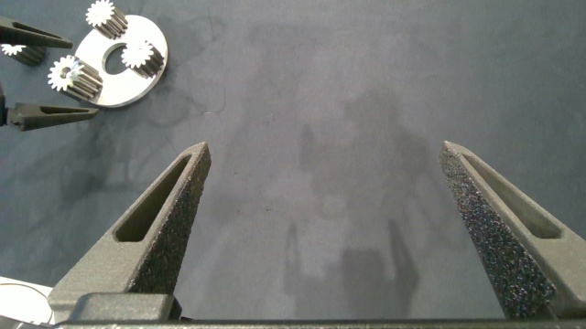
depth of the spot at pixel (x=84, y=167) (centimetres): 36.0
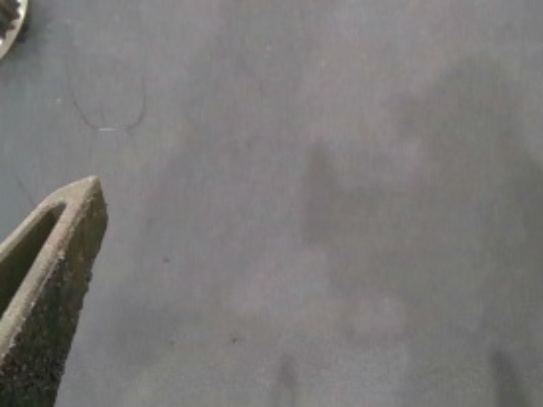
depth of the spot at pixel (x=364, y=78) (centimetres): 33.5
